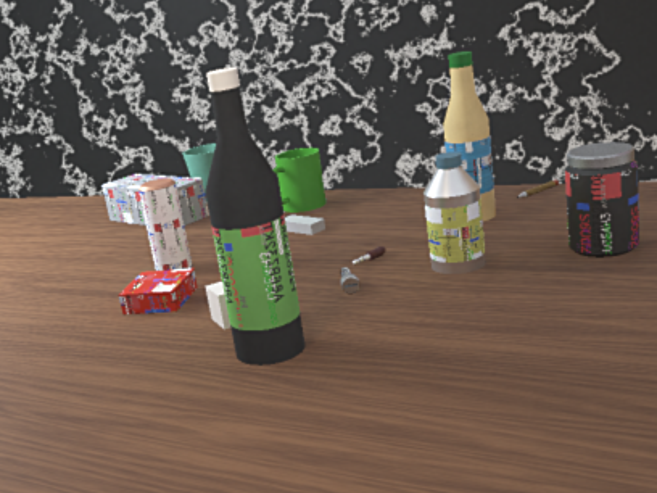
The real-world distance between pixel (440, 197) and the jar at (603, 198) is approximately 17.9 cm.
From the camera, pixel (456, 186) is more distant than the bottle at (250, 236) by 19.8 cm.
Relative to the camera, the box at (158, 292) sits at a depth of 110.3 cm.
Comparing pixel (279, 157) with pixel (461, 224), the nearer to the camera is pixel (461, 224).
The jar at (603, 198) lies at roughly 105.9 cm from the camera.
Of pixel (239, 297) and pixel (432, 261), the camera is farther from pixel (432, 261).
